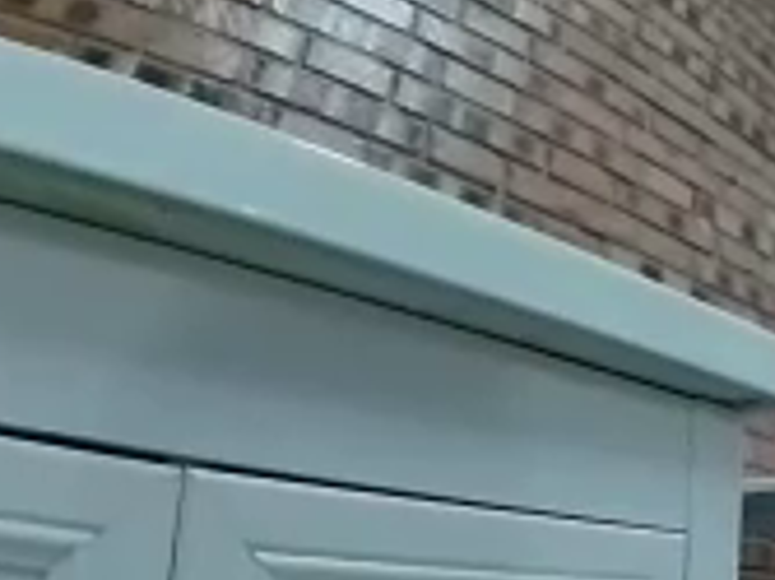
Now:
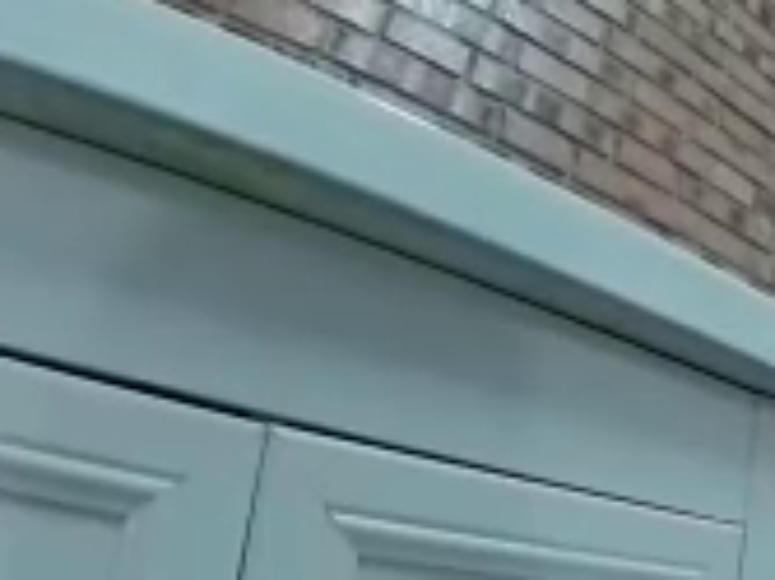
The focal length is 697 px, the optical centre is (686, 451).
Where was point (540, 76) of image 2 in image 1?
[466, 93]
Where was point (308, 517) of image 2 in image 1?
[232, 558]
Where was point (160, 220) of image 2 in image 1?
[61, 268]
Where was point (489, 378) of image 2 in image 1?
[408, 402]
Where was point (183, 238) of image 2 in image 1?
[85, 285]
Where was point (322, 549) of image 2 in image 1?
out of view
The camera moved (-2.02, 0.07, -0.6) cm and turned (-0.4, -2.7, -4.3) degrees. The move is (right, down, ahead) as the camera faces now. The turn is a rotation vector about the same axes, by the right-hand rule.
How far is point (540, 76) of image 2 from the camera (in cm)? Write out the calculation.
Match in image 1: (466, 93)
Lens distortion: too large to triangulate
Depth by eye ~ 88.4 cm
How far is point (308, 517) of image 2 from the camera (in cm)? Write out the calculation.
Match in image 1: (232, 558)
Lens distortion: too large to triangulate
Depth by eye ~ 28.7 cm
